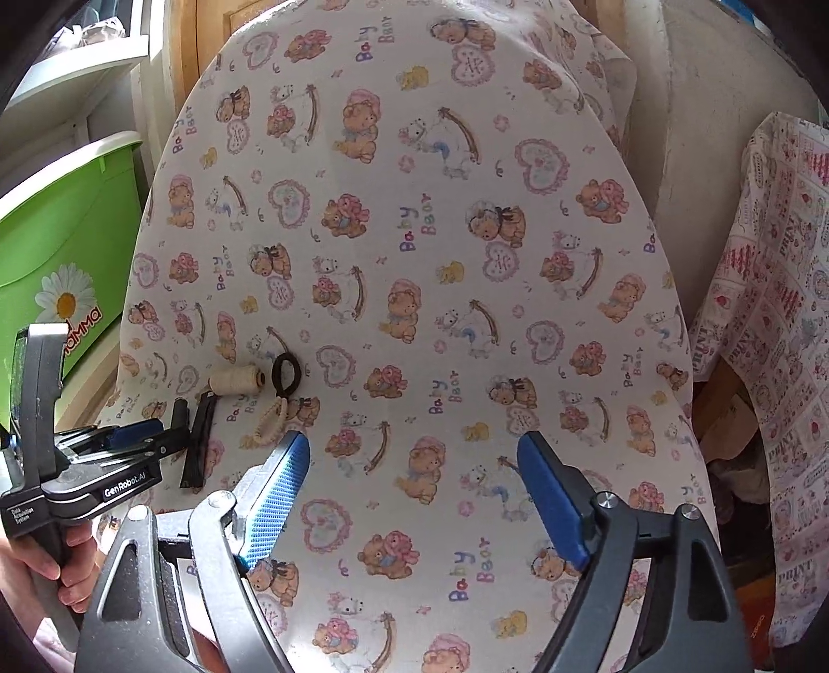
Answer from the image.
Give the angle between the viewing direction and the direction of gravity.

51°.

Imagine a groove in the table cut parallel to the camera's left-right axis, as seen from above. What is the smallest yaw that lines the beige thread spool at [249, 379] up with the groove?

5°.

